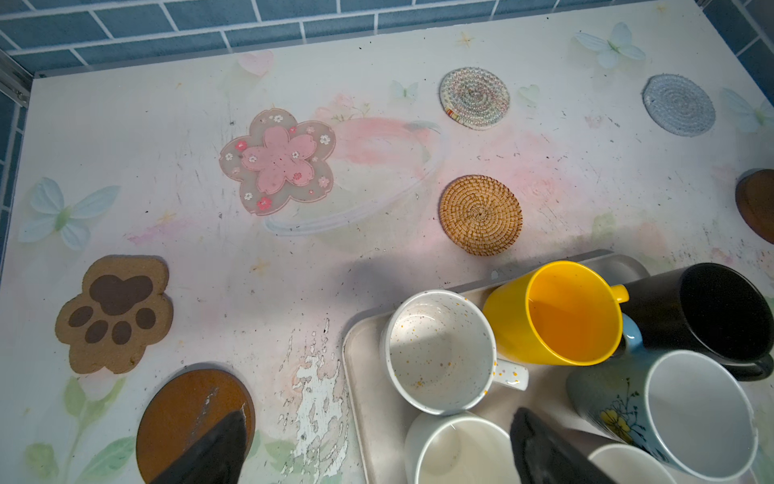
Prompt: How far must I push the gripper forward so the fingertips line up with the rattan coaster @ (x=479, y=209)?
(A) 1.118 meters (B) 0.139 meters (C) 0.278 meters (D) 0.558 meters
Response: (C)

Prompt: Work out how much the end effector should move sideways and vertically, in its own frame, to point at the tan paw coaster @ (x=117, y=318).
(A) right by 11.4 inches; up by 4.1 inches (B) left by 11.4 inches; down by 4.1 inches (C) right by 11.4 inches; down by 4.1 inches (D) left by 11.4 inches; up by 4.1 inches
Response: (B)

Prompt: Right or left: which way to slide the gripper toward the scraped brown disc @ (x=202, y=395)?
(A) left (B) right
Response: (A)

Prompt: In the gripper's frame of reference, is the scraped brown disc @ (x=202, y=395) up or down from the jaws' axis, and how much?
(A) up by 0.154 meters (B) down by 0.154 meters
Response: (B)

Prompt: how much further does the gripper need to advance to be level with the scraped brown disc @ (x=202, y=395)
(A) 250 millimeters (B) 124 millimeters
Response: (B)

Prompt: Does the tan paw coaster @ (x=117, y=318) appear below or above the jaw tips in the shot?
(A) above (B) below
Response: (A)

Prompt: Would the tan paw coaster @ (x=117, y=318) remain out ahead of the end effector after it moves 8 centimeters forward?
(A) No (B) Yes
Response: (B)

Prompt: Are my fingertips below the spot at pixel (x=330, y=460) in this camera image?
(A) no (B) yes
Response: (A)

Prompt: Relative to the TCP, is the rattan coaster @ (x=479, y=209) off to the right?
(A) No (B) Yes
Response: (B)

